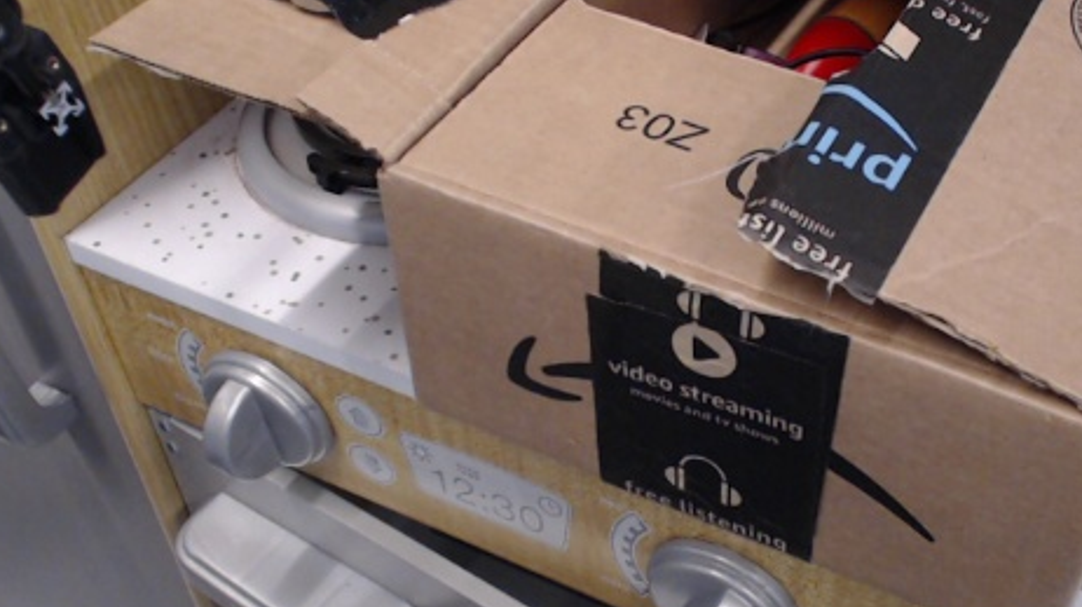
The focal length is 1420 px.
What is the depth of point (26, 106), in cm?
33.5
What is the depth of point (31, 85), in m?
0.330
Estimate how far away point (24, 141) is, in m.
0.344
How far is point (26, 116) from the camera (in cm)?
34.0
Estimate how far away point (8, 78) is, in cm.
33.2
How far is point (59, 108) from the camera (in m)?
0.337
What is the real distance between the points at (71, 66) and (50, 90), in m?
0.016
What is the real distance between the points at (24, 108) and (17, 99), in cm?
0.3
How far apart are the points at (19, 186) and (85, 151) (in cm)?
2.4
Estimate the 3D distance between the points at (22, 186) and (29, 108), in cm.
2.9
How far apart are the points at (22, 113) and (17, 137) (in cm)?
0.6
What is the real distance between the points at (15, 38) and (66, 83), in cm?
1.9
